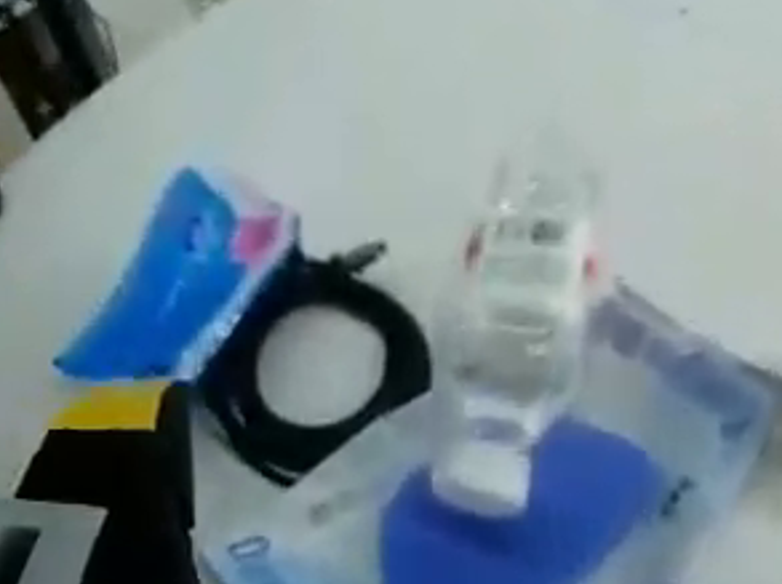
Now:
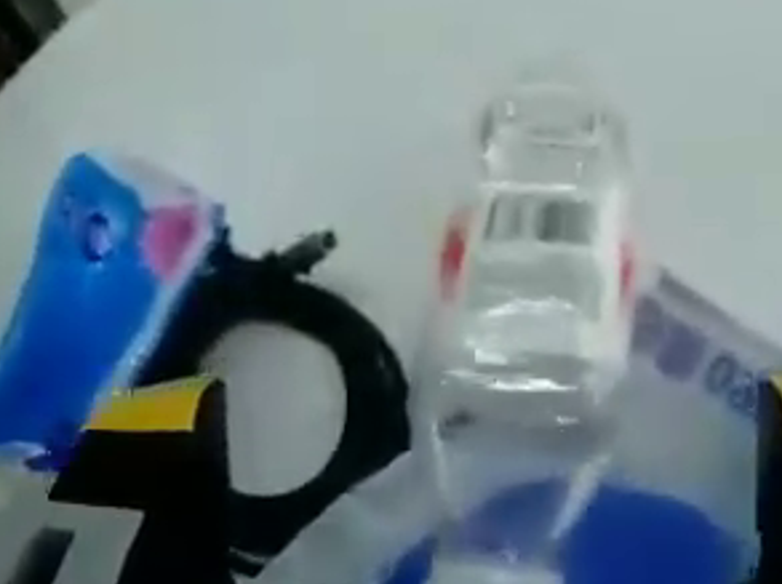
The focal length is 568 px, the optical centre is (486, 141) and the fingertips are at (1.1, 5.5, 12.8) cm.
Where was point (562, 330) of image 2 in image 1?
[539, 302]
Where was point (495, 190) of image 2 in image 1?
[502, 214]
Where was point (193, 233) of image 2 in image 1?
[275, 237]
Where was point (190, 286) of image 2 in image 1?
[269, 276]
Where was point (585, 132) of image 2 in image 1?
[570, 178]
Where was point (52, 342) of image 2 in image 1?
[151, 309]
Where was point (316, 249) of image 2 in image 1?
[370, 254]
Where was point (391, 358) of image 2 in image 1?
[420, 335]
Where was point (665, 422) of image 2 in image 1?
[617, 383]
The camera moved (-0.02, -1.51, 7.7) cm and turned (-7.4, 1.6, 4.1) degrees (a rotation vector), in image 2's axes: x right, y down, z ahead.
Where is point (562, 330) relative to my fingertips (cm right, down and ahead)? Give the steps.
Same point in image 1: (539, 302)
Lens distortion: small
With the camera's turn undone = (539, 302) rotated by (7.4, -1.6, -4.1) degrees = (530, 221)
Parallax in y = 221 − 330 = -109 px
Pixels from centre = 221 − 141 = 80 px
Depth = (focal length × move down − pixels from centre × move ahead) / parallax = (568 × (-1.51) − 80 × 7.7) / (-109) = (-857.68 − 616) / (-109) = -1473.68 / (-109) = 13.5 cm
Right of the camera ≈ 1.9 cm
Down from the camera ≈ 4.7 cm
Offset = (right, down, depth) − fingertips = (1.9, 4.7, 13.5) − (1.1, 5.5, 12.8) = (0.8, -0.8, 0.7) cm
Between the fingers? maybe
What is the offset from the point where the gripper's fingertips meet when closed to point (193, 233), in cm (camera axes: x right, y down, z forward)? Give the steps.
Same point in image 1: (275, 237)
Lens distortion: too large to triangulate
Estimated depth ≈ 19.2 cm
Right of the camera ≈ -11.0 cm
Down from the camera ≈ 3.5 cm
Offset = (right, down, depth) − fingertips = (-11.0, 3.5, 19.2) − (1.1, 5.5, 12.8) = (-12.1, -2.0, 6.4) cm
Between the fingers? no
